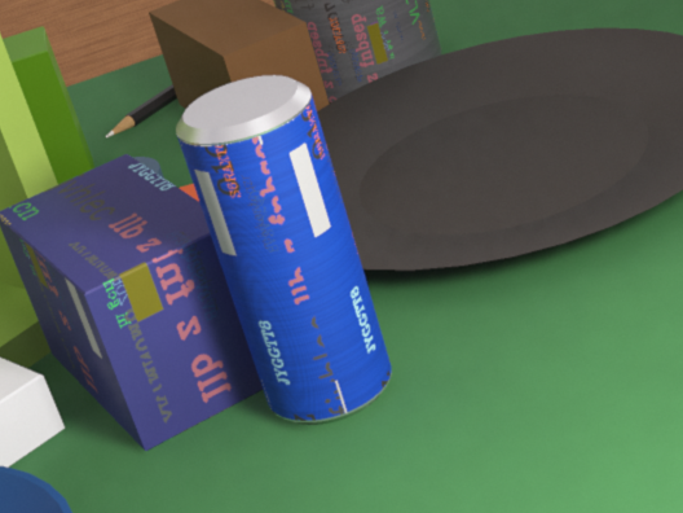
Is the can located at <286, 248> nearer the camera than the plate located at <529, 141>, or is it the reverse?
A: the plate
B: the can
B: the can
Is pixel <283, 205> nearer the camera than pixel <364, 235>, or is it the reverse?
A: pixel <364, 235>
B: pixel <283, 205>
B: pixel <283, 205>
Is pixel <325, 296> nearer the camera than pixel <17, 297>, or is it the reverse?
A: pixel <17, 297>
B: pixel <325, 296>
B: pixel <325, 296>
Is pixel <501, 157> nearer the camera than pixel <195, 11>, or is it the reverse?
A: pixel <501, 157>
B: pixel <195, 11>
A: pixel <501, 157>
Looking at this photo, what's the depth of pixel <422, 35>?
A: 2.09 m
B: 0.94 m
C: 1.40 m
B: 0.94 m
